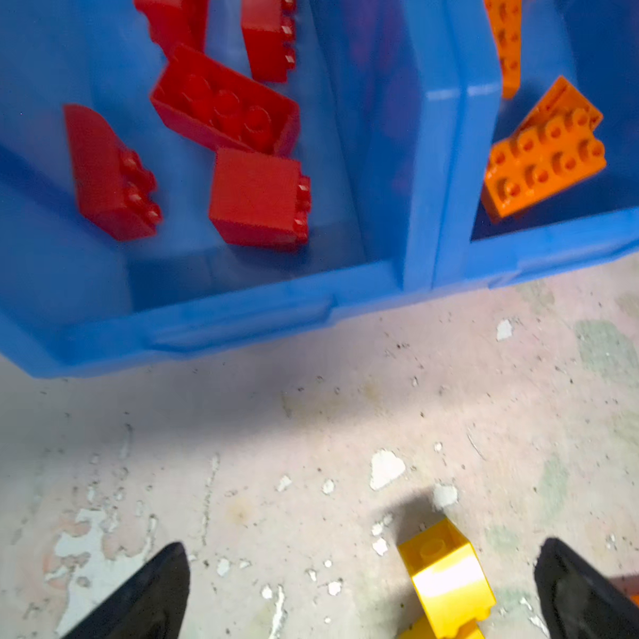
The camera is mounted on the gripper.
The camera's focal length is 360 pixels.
Q: Reading the picture upward from its lower edge, which comes last, the yellow brick near (440, 557) or the orange brick near (553, 154)? Format: JSON
A: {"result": "the orange brick"}
Q: If you sort the yellow brick near (440, 557) and the orange brick near (553, 154) by x ascending, which is at index 0, the orange brick near (553, 154) or the yellow brick near (440, 557)? Format: JSON
A: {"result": "the yellow brick"}
Q: If this image were projected onto a thin translucent screen, which side of the orange brick near (553, 154) would the yellow brick near (440, 557) seem to be on, right or left, to someone standing beside the projector? Format: JSON
A: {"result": "left"}
